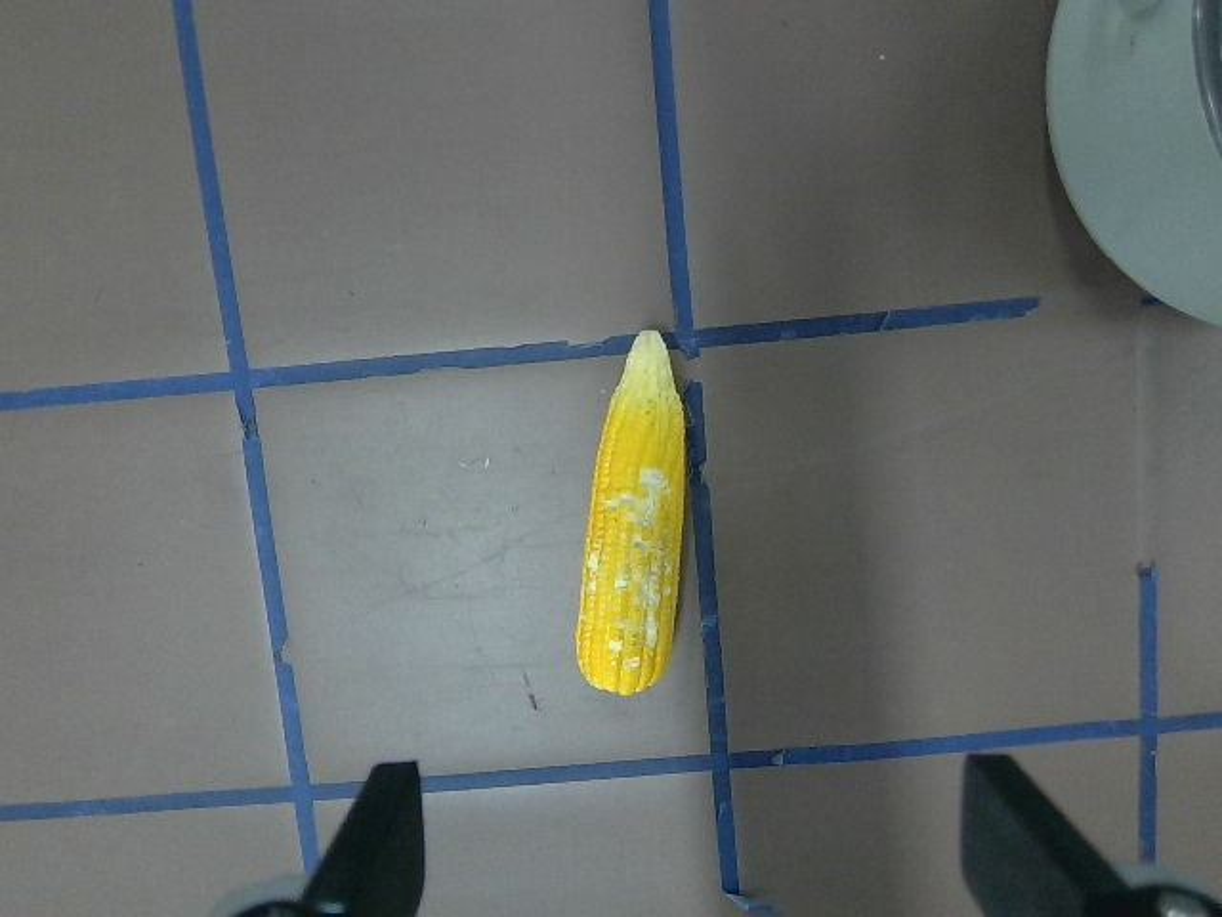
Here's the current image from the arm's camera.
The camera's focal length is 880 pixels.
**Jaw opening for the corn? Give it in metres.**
0.047 m.

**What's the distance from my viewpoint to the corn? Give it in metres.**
0.443 m.

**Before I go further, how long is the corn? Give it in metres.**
0.185 m.

